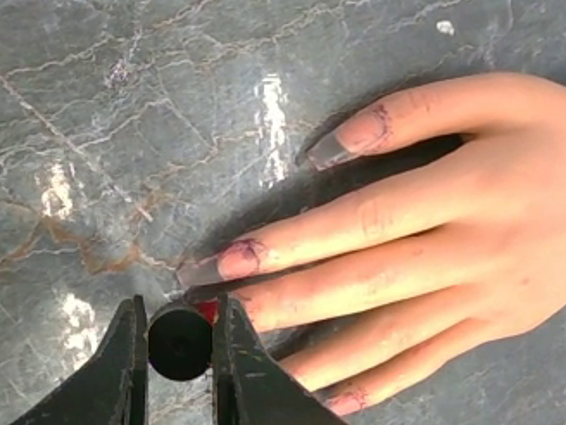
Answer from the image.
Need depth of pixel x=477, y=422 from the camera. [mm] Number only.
280
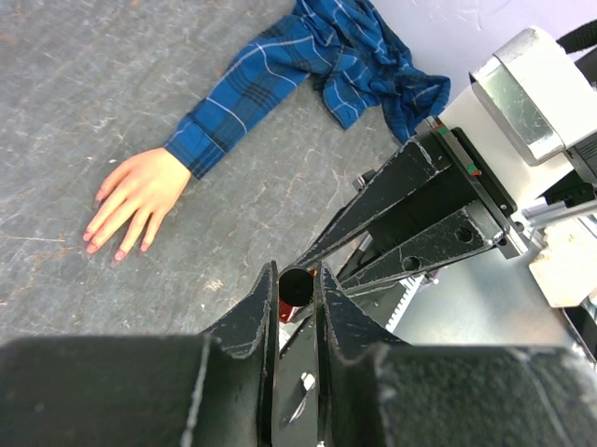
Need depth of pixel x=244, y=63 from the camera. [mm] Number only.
555
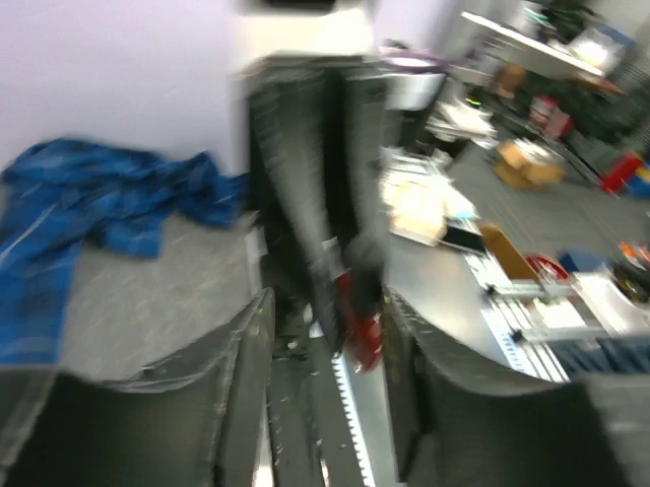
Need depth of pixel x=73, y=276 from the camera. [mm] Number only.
594
